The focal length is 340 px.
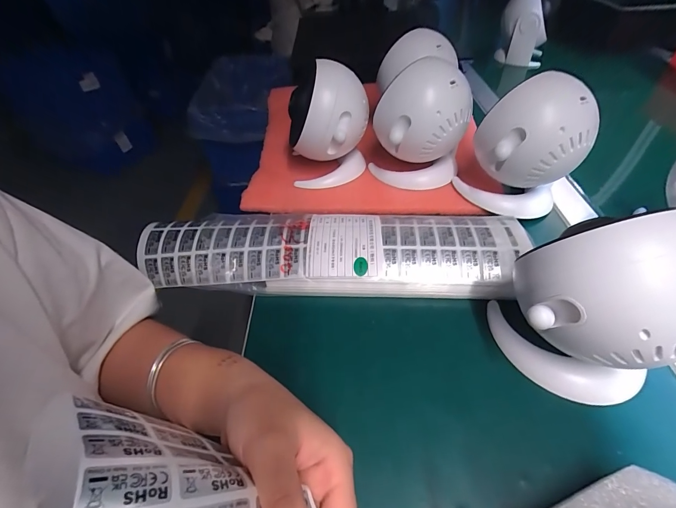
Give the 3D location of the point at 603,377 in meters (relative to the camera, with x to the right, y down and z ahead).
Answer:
(0.201, 0.093, 0.258)

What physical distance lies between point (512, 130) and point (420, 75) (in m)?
0.12

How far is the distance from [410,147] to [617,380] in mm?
289

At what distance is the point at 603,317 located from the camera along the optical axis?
198mm

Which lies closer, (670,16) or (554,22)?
(670,16)

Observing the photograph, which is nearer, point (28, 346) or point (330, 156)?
point (28, 346)

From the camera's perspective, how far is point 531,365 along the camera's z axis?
0.27 m

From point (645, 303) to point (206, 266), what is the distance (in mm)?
344

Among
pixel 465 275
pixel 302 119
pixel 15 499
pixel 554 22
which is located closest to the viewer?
pixel 15 499

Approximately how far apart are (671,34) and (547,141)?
2.476 ft

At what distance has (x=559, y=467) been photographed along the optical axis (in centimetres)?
23.0

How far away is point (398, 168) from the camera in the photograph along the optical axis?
17.54 inches

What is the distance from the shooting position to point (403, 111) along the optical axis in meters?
0.38

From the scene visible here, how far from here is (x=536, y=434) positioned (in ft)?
0.81

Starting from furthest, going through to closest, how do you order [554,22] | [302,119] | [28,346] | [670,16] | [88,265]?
[554,22] → [670,16] → [302,119] → [88,265] → [28,346]

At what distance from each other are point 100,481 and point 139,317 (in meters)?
0.22

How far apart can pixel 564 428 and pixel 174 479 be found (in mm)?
256

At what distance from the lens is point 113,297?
30.5cm

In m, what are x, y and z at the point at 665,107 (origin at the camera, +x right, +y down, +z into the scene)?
(0.768, -0.343, 0.800)

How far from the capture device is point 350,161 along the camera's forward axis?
466 mm

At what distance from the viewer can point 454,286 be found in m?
0.32

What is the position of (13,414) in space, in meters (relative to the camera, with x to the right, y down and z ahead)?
(-0.168, 0.083, 0.177)

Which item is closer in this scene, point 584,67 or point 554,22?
point 584,67
